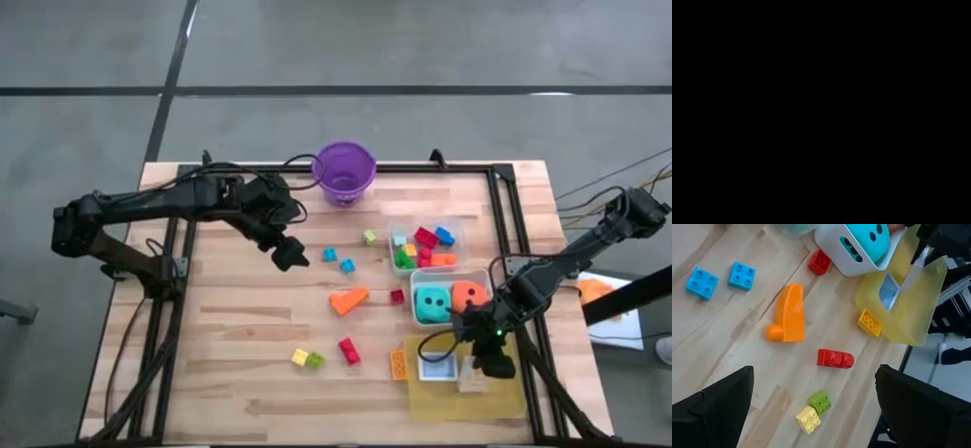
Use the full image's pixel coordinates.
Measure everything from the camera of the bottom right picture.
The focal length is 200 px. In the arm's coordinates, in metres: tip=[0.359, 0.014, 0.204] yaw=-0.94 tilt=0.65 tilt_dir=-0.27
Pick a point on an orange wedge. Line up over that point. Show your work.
Orange wedge: pixel (791, 314)
Going straight down, the gripper lands at: (727, 355)
Gap right in the image ≈ 0.090 m
Gap up in the image ≈ 0.063 m
Image right, in the arm's axes = (cos(yaw), sin(yaw)) = (cos(-0.94), sin(-0.94)) = (0.590, -0.808)
Image up, in the arm's axes = (-sin(yaw), cos(yaw)) = (0.808, 0.590)
Move = gap right × image right + gap up × image up = 0.090 × (0.590, -0.808) + 0.063 × (0.808, 0.590) = (0.104, -0.036) m
Goal = tip + move = (0.359, 0.014) + (0.104, -0.036) = (0.463, -0.022) m
Distance to move = √(0.104² + (-0.036)²) = 0.110 m
Lined up to begin with (within 0.02 m)? 0.110 ≥ 0.02, so no
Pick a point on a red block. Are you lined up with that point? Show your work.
Red block: pixel (835, 358)
Going straight down, the gripper lands at: (727, 355)
Gap right in the image ≈ 0.177 m
Gap up in the image ≈ -0.009 m
Image right, in the arm's axes = (cos(yaw), sin(yaw)) = (cos(-0.94), sin(-0.94)) = (0.590, -0.808)
Image up, in the arm's axes = (-sin(yaw), cos(yaw)) = (0.808, 0.590)
Move = gap right × image right + gap up × image up = 0.177 × (0.590, -0.808) + (-0.009) × (0.808, 0.590) = (0.097, -0.148) m
Goal = tip + move = (0.359, 0.014) + (0.097, -0.148) = (0.456, -0.134) m
Distance to move = √(0.097² + (-0.148)²) = 0.177 m
Lined up (within 0.02 m)? 0.177 ≥ 0.02, so no
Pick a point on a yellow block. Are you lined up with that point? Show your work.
Yellow block: pixel (869, 322)
Going straight down, the gripper lands at: (727, 355)
Gap right in the image ≈ 0.287 m
Gap up in the image ≈ 0.063 m
Image right, in the arm's axes = (cos(yaw), sin(yaw)) = (cos(-0.94), sin(-0.94)) = (0.590, -0.808)
Image up, in the arm's axes = (-sin(yaw), cos(yaw)) = (0.808, 0.590)
Move = gap right × image right + gap up × image up = 0.287 × (0.590, -0.808) + 0.063 × (0.808, 0.590) = (0.220, -0.195) m
Goal = tip + move = (0.359, 0.014) + (0.220, -0.195) = (0.579, -0.181) m
Distance to move = √(0.220² + (-0.195)²) = 0.294 m
Lined up (within 0.02 m)? 0.294 ≥ 0.02, so no
